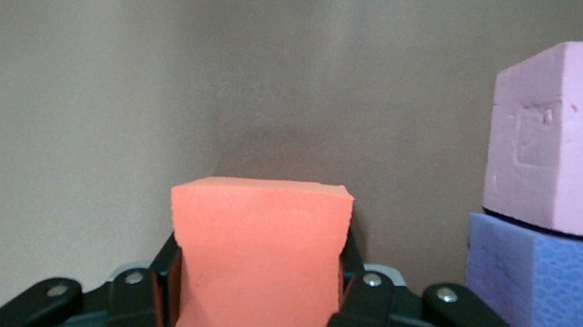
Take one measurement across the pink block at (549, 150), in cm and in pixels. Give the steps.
True span ≈ 6.3 cm
Opposite edges: (549, 48), (549, 228)
Span in pixels = 228 - 48 = 180 px
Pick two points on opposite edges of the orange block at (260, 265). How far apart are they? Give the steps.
True span ≈ 5.0 cm
Opposite edges: (183, 261), (338, 271)
Span in pixels = √((338 - 183)² + (271 - 261)²) = 155 px
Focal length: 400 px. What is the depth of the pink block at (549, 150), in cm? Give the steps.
Depth = focal length × true span / span in pixels = 400 × 6.3 / 180 = 14.0 cm
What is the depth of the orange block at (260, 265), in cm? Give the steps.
Depth = focal length × true span / span in pixels = 400 × 5.0 / 155 = 12.9 cm
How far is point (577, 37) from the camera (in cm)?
18.9
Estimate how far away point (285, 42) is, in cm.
19.6
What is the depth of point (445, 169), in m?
0.185
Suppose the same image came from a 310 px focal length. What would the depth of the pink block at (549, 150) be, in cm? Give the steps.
Depth = focal length × true span / span in pixels = 310 × 6.3 / 180 = 10.8 cm
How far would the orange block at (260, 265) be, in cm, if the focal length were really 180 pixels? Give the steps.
Depth = focal length × true span / span in pixels = 180 × 5.0 / 155 = 5.8 cm
